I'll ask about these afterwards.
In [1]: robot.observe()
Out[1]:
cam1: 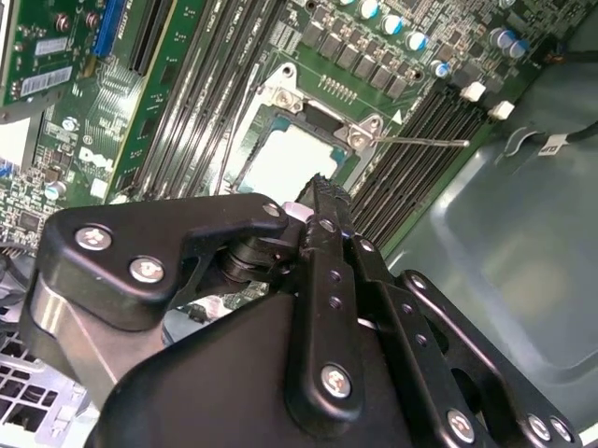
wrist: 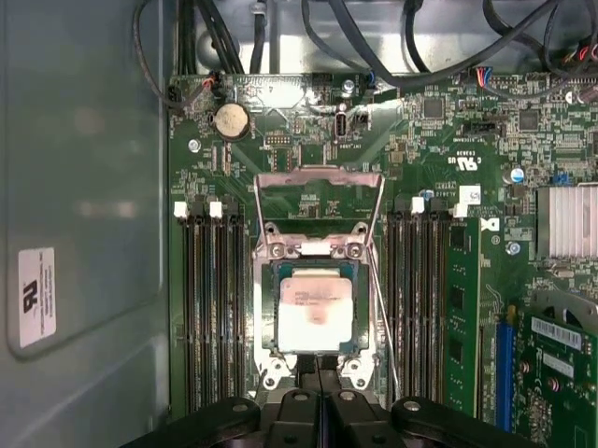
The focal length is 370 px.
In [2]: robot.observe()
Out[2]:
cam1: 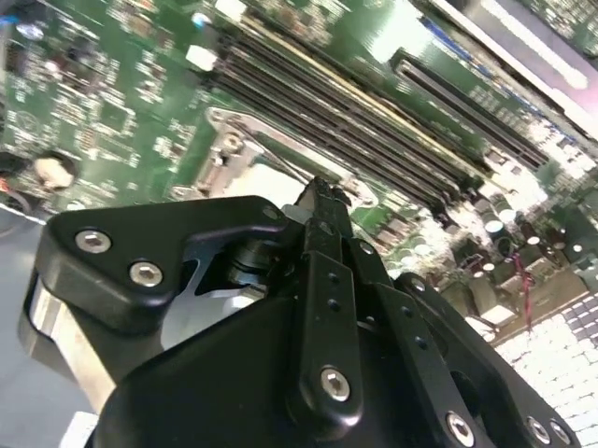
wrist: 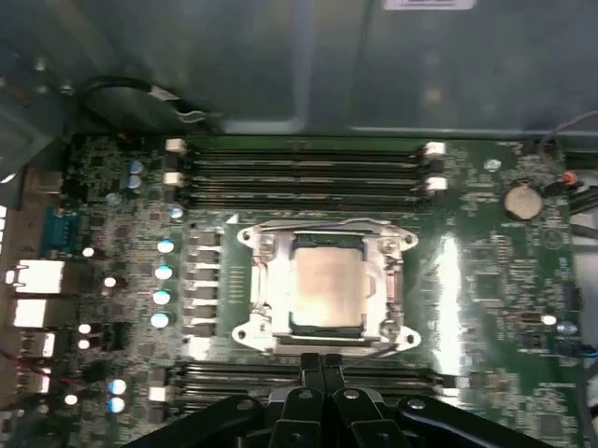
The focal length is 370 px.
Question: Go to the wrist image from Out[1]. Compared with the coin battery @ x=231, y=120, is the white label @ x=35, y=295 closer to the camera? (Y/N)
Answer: Y

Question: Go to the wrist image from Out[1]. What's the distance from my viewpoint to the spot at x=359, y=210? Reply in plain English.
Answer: The camera is separated from the spot at x=359, y=210 by 22.6 centimetres.

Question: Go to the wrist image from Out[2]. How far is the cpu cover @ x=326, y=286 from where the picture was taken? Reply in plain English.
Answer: From the lens, the cpu cover @ x=326, y=286 is about 20.4 centimetres away.

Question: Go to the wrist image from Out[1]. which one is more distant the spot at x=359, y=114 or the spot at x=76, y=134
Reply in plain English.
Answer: Of the two, the spot at x=359, y=114 and the spot at x=76, y=134, the farther is the spot at x=359, y=114.

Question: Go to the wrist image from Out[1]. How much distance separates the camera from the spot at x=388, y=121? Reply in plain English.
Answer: In camera coordinates, the spot at x=388, y=121 has a depth of 22.6 centimetres.

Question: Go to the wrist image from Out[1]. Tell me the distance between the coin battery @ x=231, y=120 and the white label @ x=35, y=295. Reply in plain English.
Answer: distance from the coin battery @ x=231, y=120 to the white label @ x=35, y=295 is roughly 14.2 centimetres

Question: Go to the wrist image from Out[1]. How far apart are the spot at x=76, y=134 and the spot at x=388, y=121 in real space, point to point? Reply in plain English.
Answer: Between the spot at x=76, y=134 and the spot at x=388, y=121, the distance is 16.7 centimetres.

